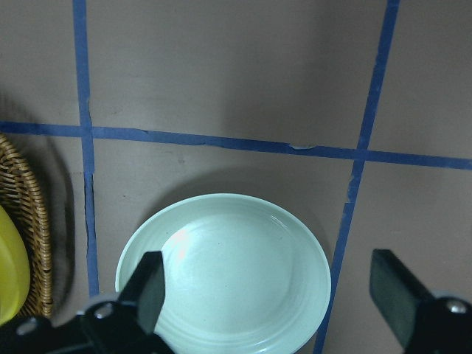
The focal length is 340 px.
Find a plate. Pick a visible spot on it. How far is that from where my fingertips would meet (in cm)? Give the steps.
Where the fingertips would meet: at (266, 259), depth ≈ 15.9 cm
Plate: at (248, 280), depth ≈ 33.4 cm
Forward = object depth - fingertip depth = 33.4 - 15.9 = 17.5 cm
Right of the fingertips ≈ -0.5 cm
Down from the fingertips ≈ 6.3 cm
Total distance = √(forward² + right² + down²) = √(17.5² + (-0.5)² + 6.3²) = 18.6 cm
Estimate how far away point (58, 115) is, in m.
0.286
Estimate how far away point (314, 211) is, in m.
0.319
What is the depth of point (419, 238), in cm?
33.0
